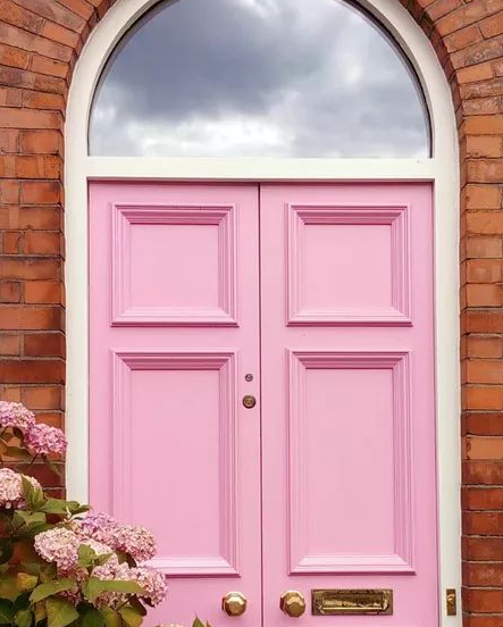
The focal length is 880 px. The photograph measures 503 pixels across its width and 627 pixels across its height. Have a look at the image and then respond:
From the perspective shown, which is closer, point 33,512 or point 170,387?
point 33,512

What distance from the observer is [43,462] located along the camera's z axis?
9.88ft

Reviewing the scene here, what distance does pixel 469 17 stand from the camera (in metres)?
3.19

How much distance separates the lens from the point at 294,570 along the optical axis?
10.1 feet

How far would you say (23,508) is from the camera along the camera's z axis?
7.62 ft

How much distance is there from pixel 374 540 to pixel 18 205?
5.63 ft

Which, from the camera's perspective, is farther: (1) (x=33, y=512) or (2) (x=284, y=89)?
(2) (x=284, y=89)

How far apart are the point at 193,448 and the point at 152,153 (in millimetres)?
1098

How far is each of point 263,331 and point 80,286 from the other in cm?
68

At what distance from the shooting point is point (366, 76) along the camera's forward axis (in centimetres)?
340

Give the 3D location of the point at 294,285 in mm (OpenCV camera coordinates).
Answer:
(156, -100, 3208)

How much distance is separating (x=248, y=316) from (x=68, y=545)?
1.30 meters

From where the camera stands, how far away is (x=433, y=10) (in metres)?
3.19

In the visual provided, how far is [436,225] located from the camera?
3.23m

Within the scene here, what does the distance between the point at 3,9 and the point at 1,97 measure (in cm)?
30

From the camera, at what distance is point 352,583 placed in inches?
122

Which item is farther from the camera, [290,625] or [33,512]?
[290,625]

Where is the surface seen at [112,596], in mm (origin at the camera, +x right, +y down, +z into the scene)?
(-349, 713, 2199)

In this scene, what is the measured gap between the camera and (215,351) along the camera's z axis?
3.18 m

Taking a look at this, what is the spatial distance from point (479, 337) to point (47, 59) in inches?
70.5

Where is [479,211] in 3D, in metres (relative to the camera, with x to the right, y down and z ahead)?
(0.80, -0.36, 3.12)
